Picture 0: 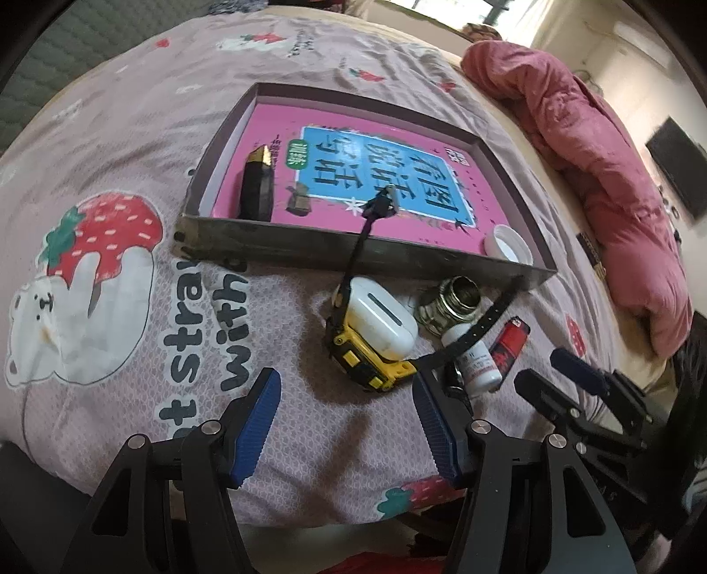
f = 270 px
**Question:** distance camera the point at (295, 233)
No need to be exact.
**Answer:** About 0.14 metres.

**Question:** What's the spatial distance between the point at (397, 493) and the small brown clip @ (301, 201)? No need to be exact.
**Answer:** About 0.22 metres.

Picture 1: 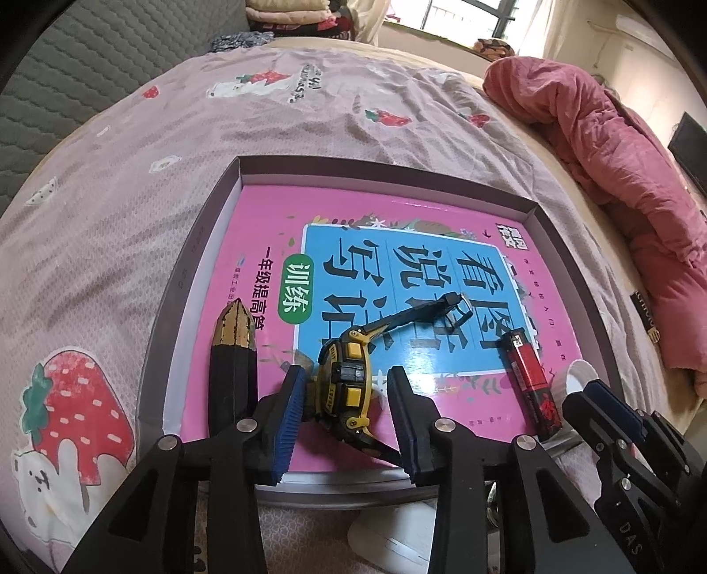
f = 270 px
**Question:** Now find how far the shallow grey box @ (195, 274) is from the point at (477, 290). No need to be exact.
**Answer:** About 0.19 metres.

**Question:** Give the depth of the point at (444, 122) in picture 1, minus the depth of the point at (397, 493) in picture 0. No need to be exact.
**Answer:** 0.23 metres.

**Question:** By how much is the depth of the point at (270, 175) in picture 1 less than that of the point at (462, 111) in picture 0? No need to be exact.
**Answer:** 0.22 metres.

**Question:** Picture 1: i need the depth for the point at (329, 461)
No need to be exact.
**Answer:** About 0.12 metres.

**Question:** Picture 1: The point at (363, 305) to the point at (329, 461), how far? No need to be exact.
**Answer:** About 0.09 metres.

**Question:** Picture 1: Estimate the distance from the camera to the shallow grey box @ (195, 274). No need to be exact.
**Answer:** About 0.14 metres.

